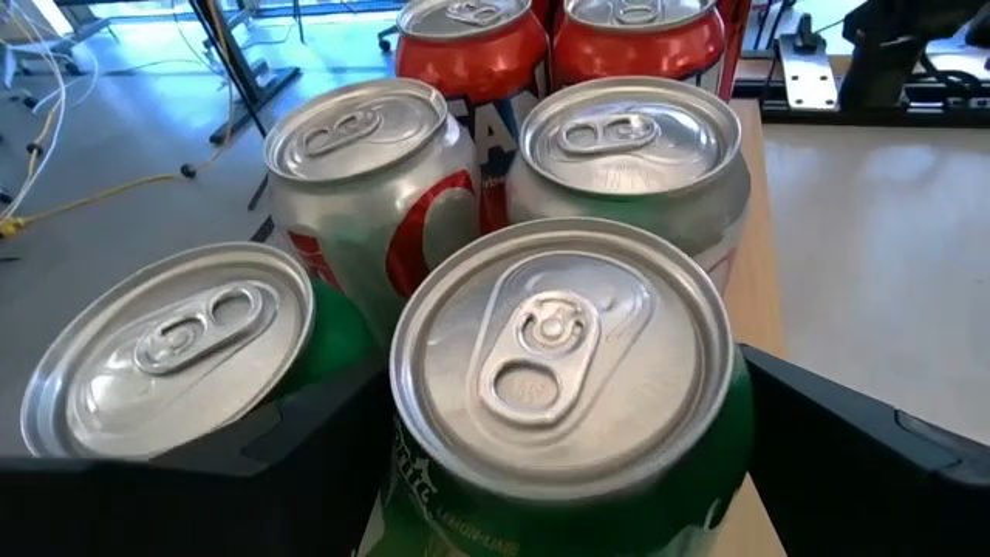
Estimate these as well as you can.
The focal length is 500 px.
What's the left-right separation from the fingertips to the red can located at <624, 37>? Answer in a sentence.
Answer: Seen from the wrist camera, the red can located at <624, 37> is offset from the fingertips by 3.2 centimetres to the right.
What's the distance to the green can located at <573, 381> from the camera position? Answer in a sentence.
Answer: The distance between the lens and the green can located at <573, 381> is 6.9 centimetres.
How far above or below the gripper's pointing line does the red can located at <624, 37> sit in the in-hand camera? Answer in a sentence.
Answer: Seen from the wrist camera, the red can located at <624, 37> sits off the gripper axis vertically, at 7.6 centimetres up.
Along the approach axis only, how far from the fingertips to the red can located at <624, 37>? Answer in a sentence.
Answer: Projected onto the approach axis, the distance from the fingertips to the red can located at <624, 37> comes to 9.1 centimetres.
